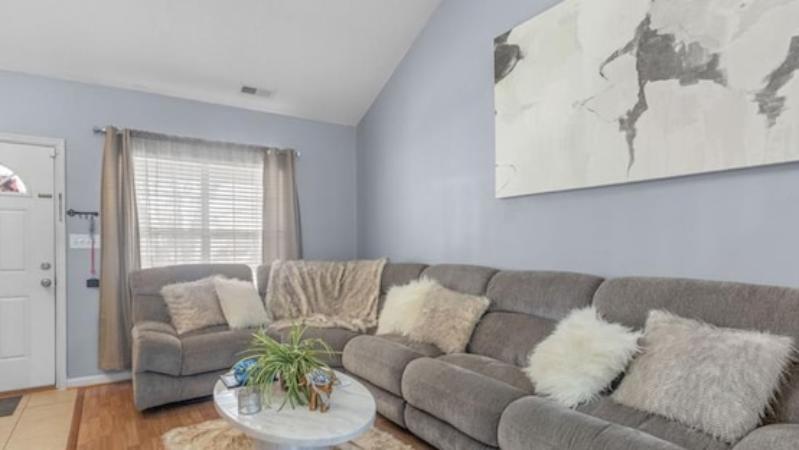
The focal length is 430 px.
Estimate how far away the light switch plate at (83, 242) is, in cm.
338.7
